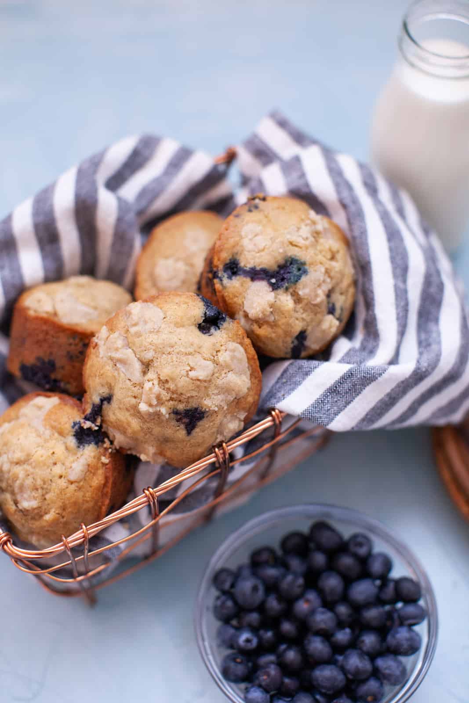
1. Measure the width of the blueberry muffin seen at (171, 378) from the image. Answer in centimetres. Format: JSON
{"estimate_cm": 7.3}
2. What's the range from the camera to the blueberry muffin seen at (171, 378) (centimetres)? Format: JSON
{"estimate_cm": 41.9}
